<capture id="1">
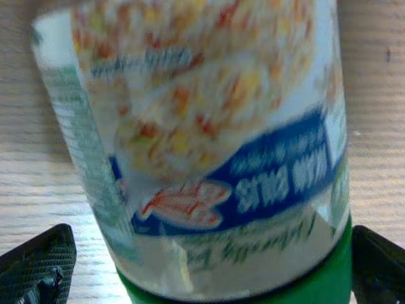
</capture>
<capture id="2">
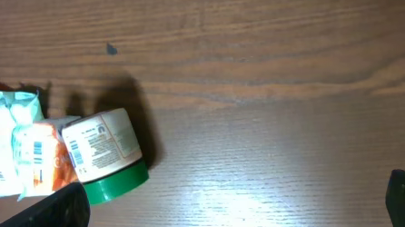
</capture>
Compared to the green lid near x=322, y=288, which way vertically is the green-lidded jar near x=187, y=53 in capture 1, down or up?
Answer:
up
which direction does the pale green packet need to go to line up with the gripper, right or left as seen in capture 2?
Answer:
right
